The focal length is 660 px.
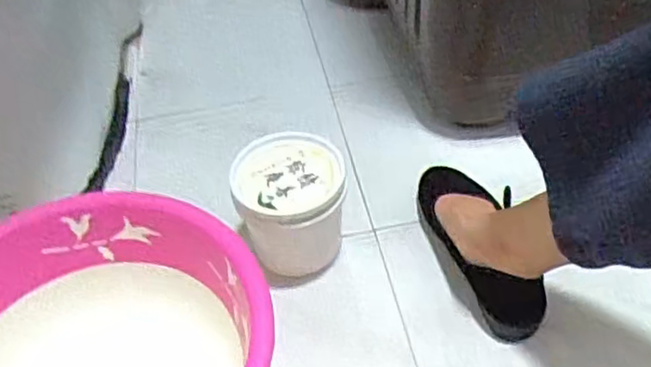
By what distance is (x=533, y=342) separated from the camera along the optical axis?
2.328 feet

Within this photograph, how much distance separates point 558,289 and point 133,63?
735 millimetres

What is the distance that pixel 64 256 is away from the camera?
714mm

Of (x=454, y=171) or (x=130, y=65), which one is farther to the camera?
(x=130, y=65)

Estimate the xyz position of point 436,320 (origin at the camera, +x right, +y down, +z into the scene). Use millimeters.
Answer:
(126, 156, 755)

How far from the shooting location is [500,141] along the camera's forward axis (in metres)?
0.92

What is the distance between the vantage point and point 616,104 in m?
0.50

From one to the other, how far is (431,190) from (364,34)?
1.257ft

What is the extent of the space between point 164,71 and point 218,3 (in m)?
0.22

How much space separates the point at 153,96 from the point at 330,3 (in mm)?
379

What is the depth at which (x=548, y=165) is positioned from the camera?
21.87 inches

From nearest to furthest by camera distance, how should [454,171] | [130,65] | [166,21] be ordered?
[454,171] → [130,65] → [166,21]

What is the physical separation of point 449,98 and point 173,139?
414mm

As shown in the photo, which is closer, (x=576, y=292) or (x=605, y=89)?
(x=605, y=89)

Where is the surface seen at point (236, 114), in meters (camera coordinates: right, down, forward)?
(-0.134, -0.104, 1.002)

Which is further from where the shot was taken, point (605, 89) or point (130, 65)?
point (130, 65)

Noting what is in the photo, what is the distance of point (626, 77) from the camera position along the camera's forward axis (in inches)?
19.14

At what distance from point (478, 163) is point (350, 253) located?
226 mm

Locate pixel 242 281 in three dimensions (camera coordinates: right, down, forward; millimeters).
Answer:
(-80, 94, 642)

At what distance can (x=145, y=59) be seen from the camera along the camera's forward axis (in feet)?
3.60

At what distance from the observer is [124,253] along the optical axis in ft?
2.38

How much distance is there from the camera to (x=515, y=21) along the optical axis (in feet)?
2.71

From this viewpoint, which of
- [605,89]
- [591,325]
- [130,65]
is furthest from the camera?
[130,65]
